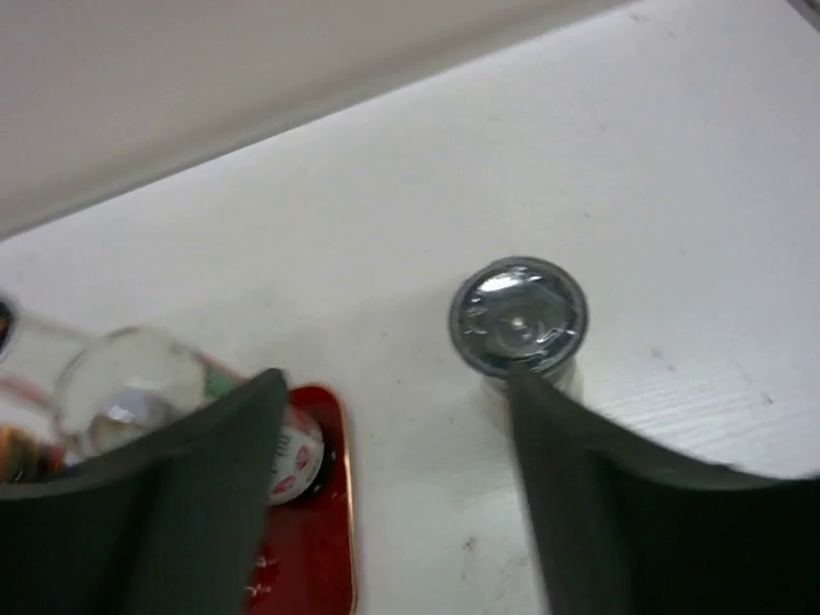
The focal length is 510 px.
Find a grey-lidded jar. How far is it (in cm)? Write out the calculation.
Position in the image: (519, 318)
Edges: (454, 298), (582, 340)
Span in pixels = sqrt((582 - 454)**2 + (340 - 298)**2) = 135 px
Actual span ~ 6.1 cm
Distance = focal length * actual span / span in pixels = 510 * 6.1 / 135 = 23.0 cm
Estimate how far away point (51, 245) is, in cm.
55.9
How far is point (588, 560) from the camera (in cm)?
7.9
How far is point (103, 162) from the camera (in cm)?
56.8
